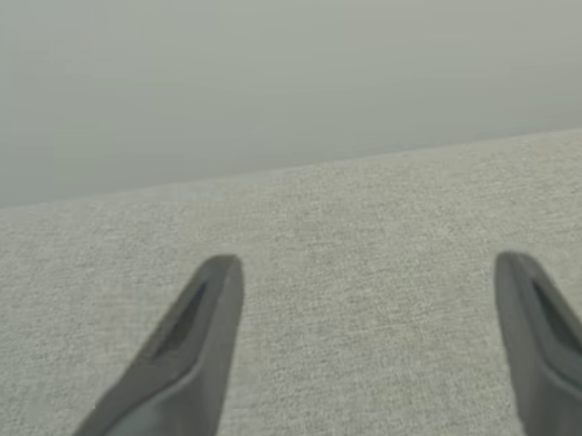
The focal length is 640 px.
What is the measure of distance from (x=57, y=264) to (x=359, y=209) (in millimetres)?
146

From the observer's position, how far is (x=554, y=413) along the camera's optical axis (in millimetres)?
78

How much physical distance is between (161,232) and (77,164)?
0.330 meters

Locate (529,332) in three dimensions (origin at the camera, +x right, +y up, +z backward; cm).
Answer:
(3.4, -1.6, -8.6)

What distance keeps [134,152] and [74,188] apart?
75 mm

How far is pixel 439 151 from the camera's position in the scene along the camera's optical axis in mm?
379

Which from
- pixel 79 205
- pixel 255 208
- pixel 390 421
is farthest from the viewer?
pixel 79 205

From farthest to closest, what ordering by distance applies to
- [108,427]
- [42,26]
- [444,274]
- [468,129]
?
[468,129] > [42,26] > [444,274] > [108,427]

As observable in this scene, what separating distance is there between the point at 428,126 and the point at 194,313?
539 mm

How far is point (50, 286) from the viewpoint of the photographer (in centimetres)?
29.0

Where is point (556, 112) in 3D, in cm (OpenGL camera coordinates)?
(26.0, 10.5, -59.9)

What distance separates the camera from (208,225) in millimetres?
322

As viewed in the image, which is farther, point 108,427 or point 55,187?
point 55,187

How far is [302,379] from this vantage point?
0.220 metres

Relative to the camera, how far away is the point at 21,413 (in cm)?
22.6

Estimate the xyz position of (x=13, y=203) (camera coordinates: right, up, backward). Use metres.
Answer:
(-0.270, 0.015, -0.641)

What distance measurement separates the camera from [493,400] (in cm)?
20.1

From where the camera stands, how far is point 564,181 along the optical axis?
31.6 cm

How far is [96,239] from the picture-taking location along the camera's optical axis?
32.6cm

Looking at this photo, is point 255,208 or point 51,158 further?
point 51,158

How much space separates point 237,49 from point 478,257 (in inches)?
14.10

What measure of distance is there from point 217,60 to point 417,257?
1.151ft
